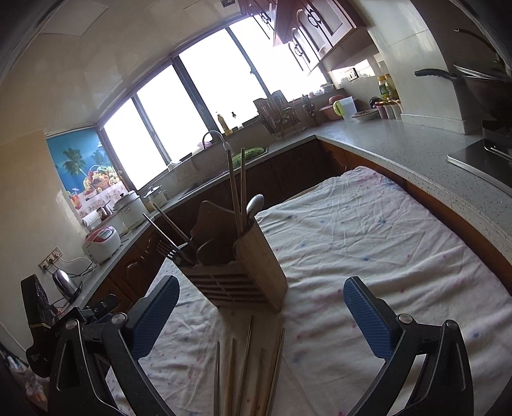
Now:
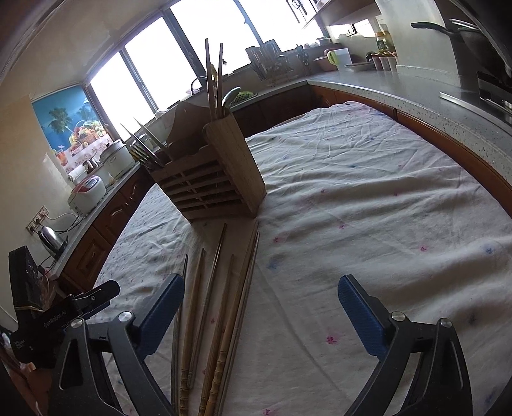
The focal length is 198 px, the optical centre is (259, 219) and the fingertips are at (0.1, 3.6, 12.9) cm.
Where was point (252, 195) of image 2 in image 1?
[276, 293]
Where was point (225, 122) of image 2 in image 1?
[251, 234]
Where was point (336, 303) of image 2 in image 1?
[346, 389]
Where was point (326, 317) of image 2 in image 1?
[338, 399]
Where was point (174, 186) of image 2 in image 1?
[204, 282]
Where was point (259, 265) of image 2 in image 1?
[285, 358]
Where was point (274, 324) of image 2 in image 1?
[298, 404]
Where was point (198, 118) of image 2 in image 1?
[221, 218]
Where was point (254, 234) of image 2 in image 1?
[279, 330]
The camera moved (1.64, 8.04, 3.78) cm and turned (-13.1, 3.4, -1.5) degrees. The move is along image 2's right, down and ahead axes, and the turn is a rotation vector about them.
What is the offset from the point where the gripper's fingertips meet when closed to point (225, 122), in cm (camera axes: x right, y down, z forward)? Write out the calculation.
Same point in image 1: (251, 234)
Lens distortion: too large to triangulate
Depth by eye: about 22.1 cm
Right of the camera: about -4.3 cm
Down from the camera: about -12.1 cm
From the fingertips = (right, down, depth) - fingertips = (-4.3, -12.1, 22.1) - (0.1, 3.6, 12.9) = (-4.4, -15.7, 9.2) cm
Would closing now pinch that exact spot? no
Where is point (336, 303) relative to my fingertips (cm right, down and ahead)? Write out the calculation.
Same point in image 1: (346, 389)
Lens distortion: too large to triangulate
Depth by eye: about 14.3 cm
Right of the camera: about 6.3 cm
Down from the camera: about 6.9 cm
From the fingertips = (right, down, depth) - fingertips = (6.3, 6.9, 14.3) - (0.1, 3.6, 12.9) = (6.2, 3.3, 1.4) cm
Would closing now pinch that exact spot? no
